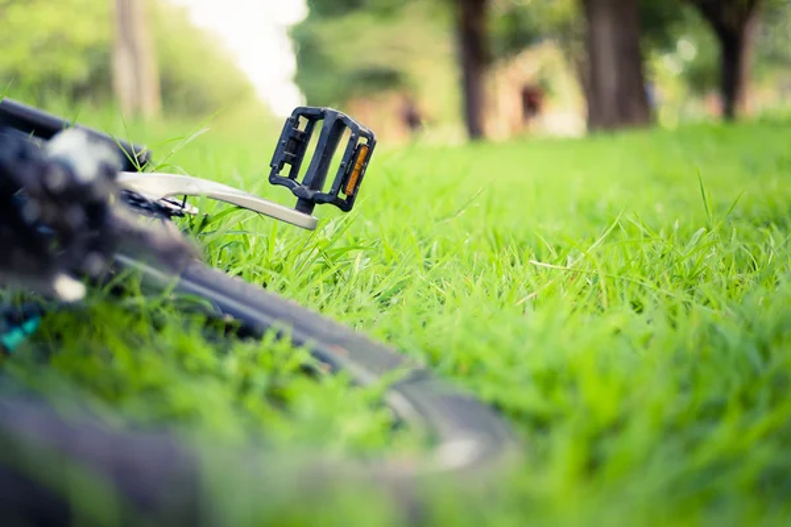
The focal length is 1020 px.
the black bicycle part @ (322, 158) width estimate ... 9.1cm.
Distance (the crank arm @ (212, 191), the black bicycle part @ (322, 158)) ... 12.3cm.
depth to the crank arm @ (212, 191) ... 92.0cm.
